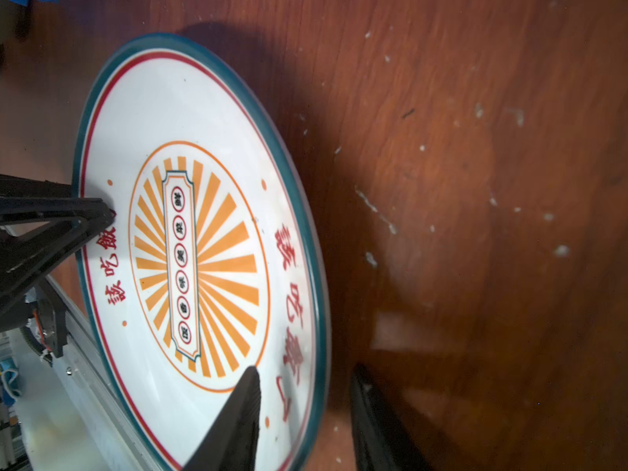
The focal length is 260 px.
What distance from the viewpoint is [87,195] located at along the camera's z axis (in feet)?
0.612

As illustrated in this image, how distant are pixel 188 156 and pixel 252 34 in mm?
59

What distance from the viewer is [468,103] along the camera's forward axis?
6.9 centimetres

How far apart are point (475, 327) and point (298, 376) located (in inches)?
2.45

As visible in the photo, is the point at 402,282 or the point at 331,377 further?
the point at 331,377

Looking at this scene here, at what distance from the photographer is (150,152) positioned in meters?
0.145

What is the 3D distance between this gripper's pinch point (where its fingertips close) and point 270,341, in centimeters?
2.4

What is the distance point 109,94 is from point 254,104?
117mm

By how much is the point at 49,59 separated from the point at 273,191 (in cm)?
29.9

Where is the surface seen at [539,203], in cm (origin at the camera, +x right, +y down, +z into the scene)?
(5.3, -0.7, 6.4)

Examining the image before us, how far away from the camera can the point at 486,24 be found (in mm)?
65

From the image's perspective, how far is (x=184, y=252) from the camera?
0.145 m

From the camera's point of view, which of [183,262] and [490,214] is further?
[183,262]

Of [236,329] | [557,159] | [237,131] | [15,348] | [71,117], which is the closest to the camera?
[557,159]

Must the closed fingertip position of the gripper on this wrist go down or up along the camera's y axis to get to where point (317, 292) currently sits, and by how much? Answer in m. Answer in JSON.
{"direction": "up", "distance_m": 0.032}

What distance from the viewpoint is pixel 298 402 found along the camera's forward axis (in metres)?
0.100

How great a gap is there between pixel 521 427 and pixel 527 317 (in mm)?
29

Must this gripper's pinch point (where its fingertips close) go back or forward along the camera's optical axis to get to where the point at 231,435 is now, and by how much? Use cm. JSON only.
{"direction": "back", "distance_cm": 3.2}

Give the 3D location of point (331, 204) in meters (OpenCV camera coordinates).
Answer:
(0.006, -0.011, 0.094)

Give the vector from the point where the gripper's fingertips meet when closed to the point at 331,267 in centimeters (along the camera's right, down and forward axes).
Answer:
(1.0, -3.7, 0.3)

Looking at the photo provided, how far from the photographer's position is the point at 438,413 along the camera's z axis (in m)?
0.084

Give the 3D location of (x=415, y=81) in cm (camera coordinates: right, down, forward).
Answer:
(2.9, -4.1, 7.5)

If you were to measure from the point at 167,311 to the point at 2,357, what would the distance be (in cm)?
71.9

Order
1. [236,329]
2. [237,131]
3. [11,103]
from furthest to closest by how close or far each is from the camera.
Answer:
[11,103] > [236,329] > [237,131]

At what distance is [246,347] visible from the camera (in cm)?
12.6

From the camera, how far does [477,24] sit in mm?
66
